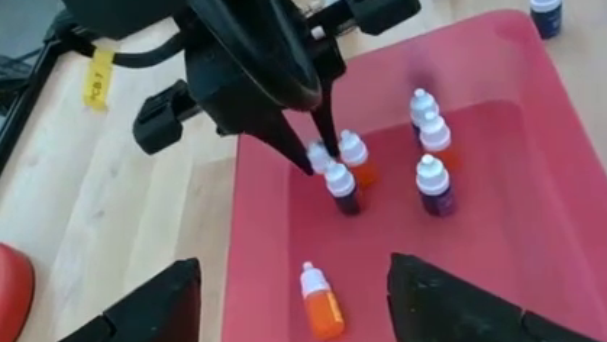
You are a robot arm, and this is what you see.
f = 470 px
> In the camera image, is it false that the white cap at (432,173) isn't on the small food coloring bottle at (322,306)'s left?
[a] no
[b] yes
a
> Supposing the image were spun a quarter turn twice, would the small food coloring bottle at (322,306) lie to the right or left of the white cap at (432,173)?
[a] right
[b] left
a
